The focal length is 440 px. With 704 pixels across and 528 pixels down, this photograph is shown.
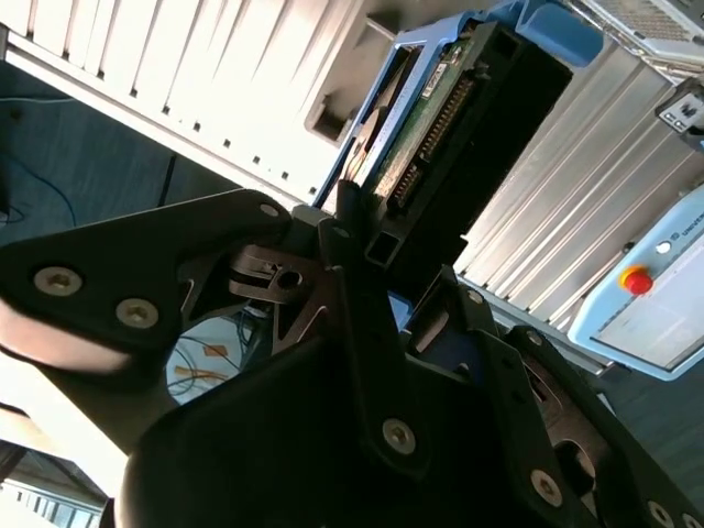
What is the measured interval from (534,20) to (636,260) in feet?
1.75

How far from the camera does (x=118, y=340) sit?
6.6 cm

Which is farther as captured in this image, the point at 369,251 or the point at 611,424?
the point at 369,251

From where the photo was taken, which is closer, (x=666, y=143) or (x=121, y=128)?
(x=666, y=143)

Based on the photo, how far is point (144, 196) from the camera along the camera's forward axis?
1494 millimetres

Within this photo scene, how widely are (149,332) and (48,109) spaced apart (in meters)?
1.65

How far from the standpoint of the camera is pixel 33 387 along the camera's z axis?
0.227 feet

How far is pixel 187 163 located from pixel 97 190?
0.35m

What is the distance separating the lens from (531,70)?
0.11 meters

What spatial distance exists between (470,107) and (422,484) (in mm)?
92

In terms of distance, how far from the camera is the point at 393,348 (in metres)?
0.09

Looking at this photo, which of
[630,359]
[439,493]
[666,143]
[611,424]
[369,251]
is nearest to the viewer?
[439,493]

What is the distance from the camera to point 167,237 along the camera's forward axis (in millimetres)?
89

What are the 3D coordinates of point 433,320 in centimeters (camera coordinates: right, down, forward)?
(2.4, 1.7, 12.7)

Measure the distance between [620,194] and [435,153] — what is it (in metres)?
0.53

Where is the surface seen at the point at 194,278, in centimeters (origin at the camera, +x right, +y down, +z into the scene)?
(-3.4, 0.4, 9.4)

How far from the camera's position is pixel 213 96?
1.659 ft

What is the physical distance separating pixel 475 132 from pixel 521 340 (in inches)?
2.31

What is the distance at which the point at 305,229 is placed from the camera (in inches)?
4.71

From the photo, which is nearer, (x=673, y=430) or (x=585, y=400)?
(x=585, y=400)

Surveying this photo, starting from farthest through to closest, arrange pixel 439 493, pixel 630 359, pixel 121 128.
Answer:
pixel 121 128
pixel 630 359
pixel 439 493

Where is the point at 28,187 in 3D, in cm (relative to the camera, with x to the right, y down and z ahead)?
(-112.1, -25.8, 149.3)

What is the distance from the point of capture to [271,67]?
48.6 cm
